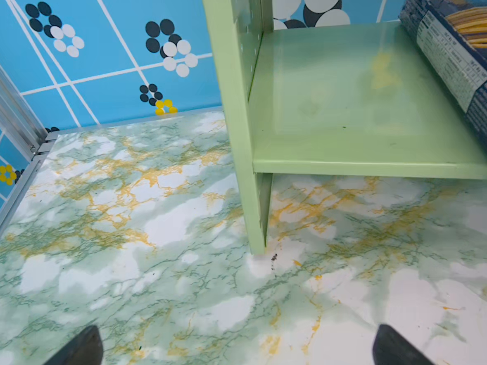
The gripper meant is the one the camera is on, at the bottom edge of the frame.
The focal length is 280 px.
Measured against the claw, the white label at [462, 72] lies right.
The along-axis distance from the fingertips to the white label at [462, 72] works out to 0.123 m.
